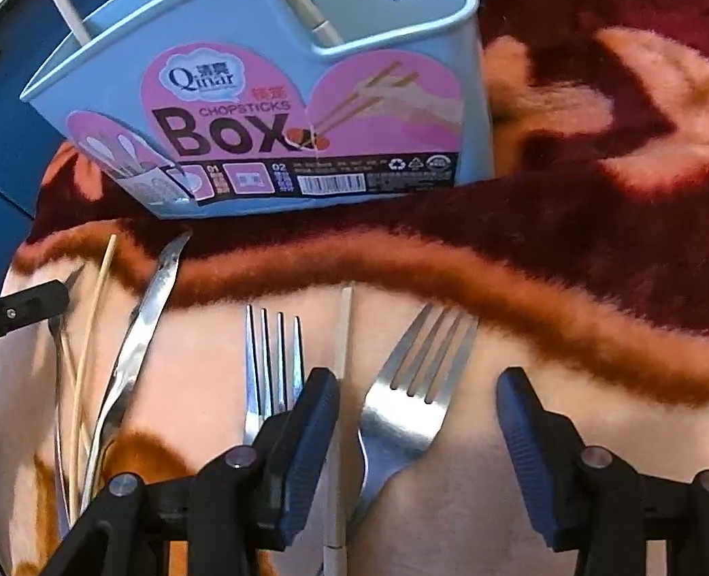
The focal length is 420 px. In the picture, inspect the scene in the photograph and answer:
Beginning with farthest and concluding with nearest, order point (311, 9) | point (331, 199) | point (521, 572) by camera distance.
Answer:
point (331, 199) → point (311, 9) → point (521, 572)

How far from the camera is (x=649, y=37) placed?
14.5 cm

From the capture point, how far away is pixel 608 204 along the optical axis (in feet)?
0.401

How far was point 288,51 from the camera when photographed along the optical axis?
10.2 cm

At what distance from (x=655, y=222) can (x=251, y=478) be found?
0.465ft

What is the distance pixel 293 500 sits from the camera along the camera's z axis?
0.075m

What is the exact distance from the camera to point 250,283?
6.55 inches

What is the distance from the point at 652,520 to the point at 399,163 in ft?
0.439

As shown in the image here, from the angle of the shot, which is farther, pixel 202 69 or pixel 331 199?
pixel 331 199

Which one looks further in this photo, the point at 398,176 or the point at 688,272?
the point at 398,176

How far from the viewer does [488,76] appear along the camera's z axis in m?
0.170

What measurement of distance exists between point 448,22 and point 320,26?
56 millimetres

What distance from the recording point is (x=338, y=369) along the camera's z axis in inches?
5.43

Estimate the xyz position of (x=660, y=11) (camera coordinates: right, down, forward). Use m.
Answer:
(0.168, -0.159, 0.150)

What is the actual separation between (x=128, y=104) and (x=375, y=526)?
0.540 feet

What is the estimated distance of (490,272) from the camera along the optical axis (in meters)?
0.132

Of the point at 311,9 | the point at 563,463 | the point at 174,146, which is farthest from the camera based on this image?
the point at 174,146

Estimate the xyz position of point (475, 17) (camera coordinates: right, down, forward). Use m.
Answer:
(0.031, -0.076, 0.095)

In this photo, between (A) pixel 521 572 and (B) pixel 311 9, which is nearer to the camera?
(A) pixel 521 572

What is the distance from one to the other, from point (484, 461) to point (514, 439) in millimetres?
21

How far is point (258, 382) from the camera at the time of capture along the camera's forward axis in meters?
0.143

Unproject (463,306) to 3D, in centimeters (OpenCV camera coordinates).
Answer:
(3.5, 0.6, 13.1)
